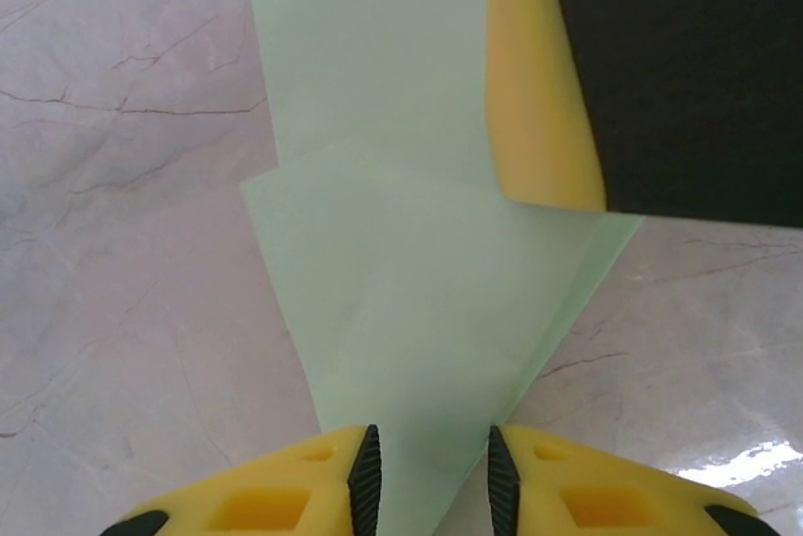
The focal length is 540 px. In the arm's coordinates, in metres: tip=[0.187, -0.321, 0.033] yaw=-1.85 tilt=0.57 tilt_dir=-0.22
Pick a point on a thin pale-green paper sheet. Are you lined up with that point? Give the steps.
Thin pale-green paper sheet: pixel (428, 291)
Where the gripper would land: (435, 432)
Offset right in the image ~ -0.001 m
Offset up in the image ~ 0.030 m
Image right, in the arm's axes = (cos(yaw), sin(yaw)) = (cos(-1.85), sin(-1.85)) = (-0.276, -0.961)
Image up, in the arm's axes = (-sin(yaw), cos(yaw)) = (0.961, -0.276)
Move = offset right * image right + offset up * image up = -0.001 * (-0.276, -0.961) + 0.030 * (0.961, -0.276) = (0.029, -0.007) m
New position = tip + move = (0.187, -0.321) + (0.029, -0.007) = (0.216, -0.328) m
Length of the move = sqrt(0.029**2 + (-0.007)**2) = 0.030 m
Lined up (within 0.02 m)? 0.030 >= 0.02, so no
